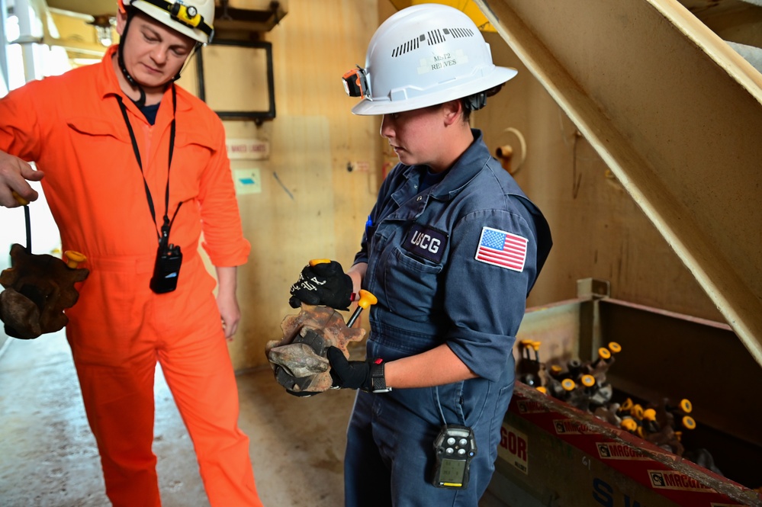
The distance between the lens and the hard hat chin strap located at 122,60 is 1513 mm.
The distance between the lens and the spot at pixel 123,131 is 1498 mm.
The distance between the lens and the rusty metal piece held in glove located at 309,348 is 1076 mm.
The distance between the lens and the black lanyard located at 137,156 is 1514 mm.
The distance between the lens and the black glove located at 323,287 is 1195 mm.
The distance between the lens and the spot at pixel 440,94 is 1117 mm.
